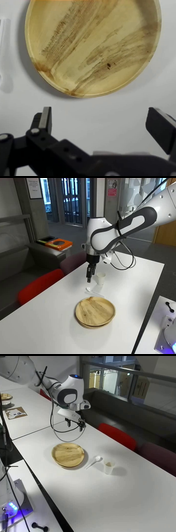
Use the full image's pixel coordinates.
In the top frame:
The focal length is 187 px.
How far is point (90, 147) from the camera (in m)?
0.531
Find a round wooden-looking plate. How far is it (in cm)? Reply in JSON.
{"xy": [97, 46], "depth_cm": 37.9}
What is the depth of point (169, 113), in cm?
50.3
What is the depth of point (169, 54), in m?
0.433
